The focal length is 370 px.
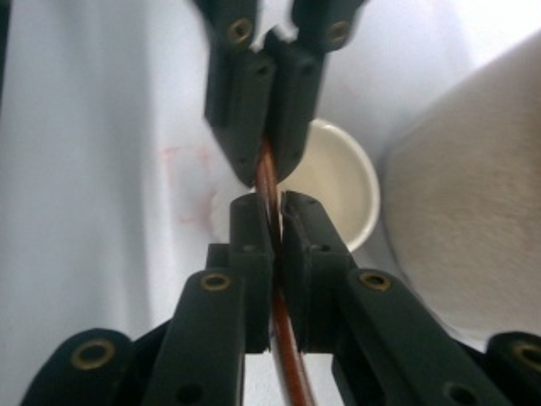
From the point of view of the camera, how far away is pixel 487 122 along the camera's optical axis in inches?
6.91

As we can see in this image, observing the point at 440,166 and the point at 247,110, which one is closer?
the point at 247,110

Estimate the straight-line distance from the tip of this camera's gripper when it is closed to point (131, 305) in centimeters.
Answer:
10.6

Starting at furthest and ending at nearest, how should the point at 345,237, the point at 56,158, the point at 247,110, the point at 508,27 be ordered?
the point at 508,27 > the point at 56,158 > the point at 345,237 > the point at 247,110

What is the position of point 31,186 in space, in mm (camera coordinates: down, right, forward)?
(-8, -122, 176)

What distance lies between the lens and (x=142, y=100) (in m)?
0.212

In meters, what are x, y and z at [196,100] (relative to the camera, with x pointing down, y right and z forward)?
(-0.064, -0.046, 0.226)

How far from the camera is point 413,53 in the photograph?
320 mm

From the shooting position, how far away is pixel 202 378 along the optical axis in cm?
4.9

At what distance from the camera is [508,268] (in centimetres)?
17.0

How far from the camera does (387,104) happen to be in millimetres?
292

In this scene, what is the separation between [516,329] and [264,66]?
0.179 meters

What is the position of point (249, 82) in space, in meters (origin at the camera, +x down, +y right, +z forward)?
(-0.032, -0.006, 0.097)

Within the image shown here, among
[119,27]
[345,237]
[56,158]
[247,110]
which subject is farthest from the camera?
[119,27]

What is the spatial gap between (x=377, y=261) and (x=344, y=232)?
0.290 ft

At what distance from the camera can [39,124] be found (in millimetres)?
186

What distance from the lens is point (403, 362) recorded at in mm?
53

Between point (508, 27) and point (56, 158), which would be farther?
point (508, 27)

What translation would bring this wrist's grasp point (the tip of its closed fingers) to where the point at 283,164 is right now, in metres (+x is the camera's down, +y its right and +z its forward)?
(-0.021, 0.005, 0.007)

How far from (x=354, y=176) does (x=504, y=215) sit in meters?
0.064

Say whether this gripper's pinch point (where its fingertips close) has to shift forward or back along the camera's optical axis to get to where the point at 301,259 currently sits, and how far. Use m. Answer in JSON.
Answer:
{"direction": "back", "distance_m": 0.033}

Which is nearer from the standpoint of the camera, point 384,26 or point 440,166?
point 440,166

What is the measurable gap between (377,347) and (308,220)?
37 mm

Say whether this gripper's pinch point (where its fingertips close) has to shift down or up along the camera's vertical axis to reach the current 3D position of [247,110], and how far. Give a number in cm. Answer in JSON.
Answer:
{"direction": "up", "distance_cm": 3.4}

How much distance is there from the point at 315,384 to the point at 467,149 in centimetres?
14.6

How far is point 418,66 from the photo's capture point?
0.318 m

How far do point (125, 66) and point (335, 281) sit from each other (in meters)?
0.196
